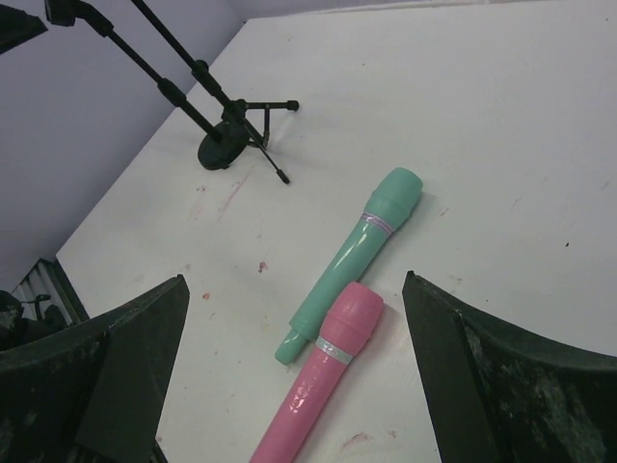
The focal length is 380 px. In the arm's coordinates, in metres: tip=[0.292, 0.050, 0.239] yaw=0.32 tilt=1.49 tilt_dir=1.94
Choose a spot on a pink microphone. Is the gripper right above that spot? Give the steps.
Pink microphone: at (350, 322)
Spot straight below the gripper: (436, 393)
Error right in the image ≈ -0.055 m
Error up in the image ≈ 0.058 m
Image right, in the arm's axes = (cos(yaw), sin(yaw)) = (cos(0.32), sin(0.32)) = (0.949, 0.315)
Image up, in the arm's axes = (-sin(yaw), cos(yaw)) = (-0.315, 0.949)
Move = error right × image right + error up × image up = -0.055 × (0.949, 0.315) + 0.058 × (-0.315, 0.949) = (-0.070, 0.038) m
New position = tip + move = (0.292, 0.050) + (-0.070, 0.038) = (0.222, 0.088) m
Distance to move = √((-0.070)² + 0.038²) = 0.080 m
Lined up (within 0.02 m)? 0.080 ≥ 0.02, so no
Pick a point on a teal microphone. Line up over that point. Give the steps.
Teal microphone: at (388, 207)
Spot straight below the gripper: (436, 393)
Error right in the image ≈ -0.005 m
Error up in the image ≈ 0.169 m
Image right, in the arm's axes = (cos(yaw), sin(yaw)) = (cos(0.32), sin(0.32)) = (0.949, 0.315)
Image up, in the arm's axes = (-sin(yaw), cos(yaw)) = (-0.315, 0.949)
Move = error right × image right + error up × image up = -0.005 × (0.949, 0.315) + 0.169 × (-0.315, 0.949) = (-0.058, 0.159) m
New position = tip + move = (0.292, 0.050) + (-0.058, 0.159) = (0.234, 0.209) m
Distance to move = √((-0.058)² + 0.159²) = 0.169 m
Already lined up (within 0.02 m)? 0.169 ≥ 0.02, so no
